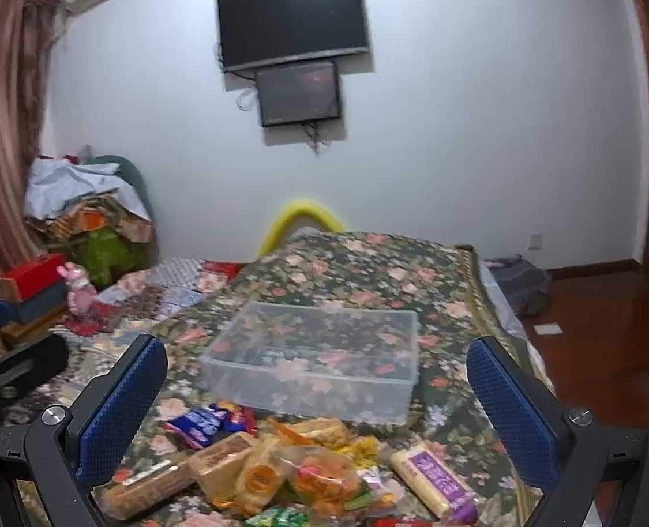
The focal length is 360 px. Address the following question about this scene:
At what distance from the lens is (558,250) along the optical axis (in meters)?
1.77

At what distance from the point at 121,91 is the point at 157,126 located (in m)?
0.35

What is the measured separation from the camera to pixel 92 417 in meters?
0.07

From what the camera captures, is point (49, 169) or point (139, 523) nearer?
point (139, 523)

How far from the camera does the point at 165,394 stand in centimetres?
45.0

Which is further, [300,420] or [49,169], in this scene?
[49,169]

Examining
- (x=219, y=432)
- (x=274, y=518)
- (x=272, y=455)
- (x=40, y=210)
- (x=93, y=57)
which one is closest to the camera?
(x=274, y=518)

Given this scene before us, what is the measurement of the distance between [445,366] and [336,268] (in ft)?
1.55

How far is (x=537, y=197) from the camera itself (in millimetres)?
1669

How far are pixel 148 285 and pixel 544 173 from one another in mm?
1975

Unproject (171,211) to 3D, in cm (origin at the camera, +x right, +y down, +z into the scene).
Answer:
(-87.4, -29.1, 189.6)

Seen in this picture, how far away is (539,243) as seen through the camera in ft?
5.79

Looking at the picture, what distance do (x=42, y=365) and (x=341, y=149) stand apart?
5.614ft

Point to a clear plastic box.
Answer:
(319, 361)

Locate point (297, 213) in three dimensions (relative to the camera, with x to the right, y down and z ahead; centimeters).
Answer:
(-13.6, -25.4, 181.1)

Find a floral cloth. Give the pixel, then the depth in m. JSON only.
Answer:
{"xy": [361, 263], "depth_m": 0.916}

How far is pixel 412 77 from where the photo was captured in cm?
152.1

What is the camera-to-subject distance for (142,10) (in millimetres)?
1470

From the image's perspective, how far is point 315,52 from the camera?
4.793 ft
